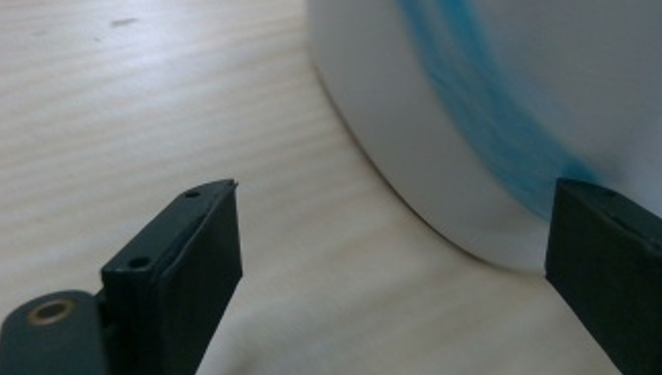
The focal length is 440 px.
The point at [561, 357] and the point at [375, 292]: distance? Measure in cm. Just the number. 6.1
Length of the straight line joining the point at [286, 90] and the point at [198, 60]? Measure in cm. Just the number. 4.2
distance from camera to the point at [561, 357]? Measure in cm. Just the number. 13.3
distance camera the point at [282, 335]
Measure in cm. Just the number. 13.1
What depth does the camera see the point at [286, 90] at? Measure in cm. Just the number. 19.1
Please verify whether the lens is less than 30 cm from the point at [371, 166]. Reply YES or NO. YES.
